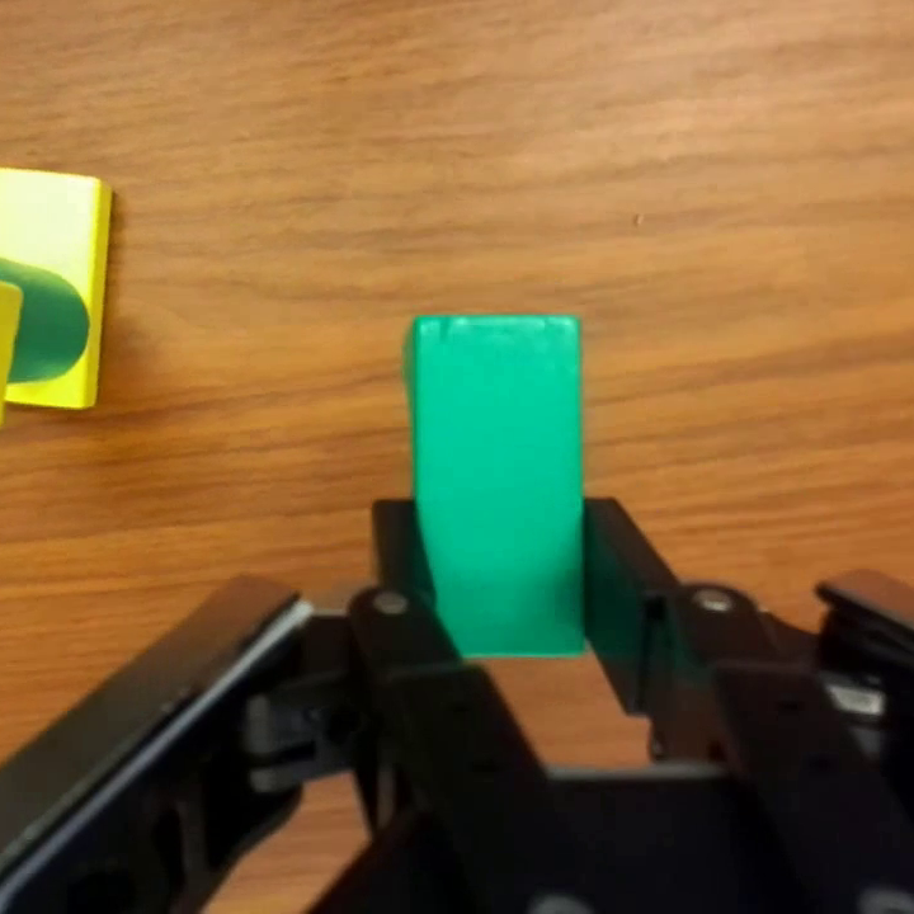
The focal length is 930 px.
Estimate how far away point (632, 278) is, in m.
0.246
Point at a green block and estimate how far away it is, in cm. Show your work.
Location: (499, 476)
Edges: (492, 315), (500, 656)
Size in the image = √((500 − 492)² + (656 − 315)²) = 341 px
True size ≈ 5.8 cm
Distance = focal length × true size ÷ size in the image = 930 × 5.8 ÷ 341 = 15.8 cm
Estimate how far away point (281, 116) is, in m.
0.247
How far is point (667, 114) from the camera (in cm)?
24.2
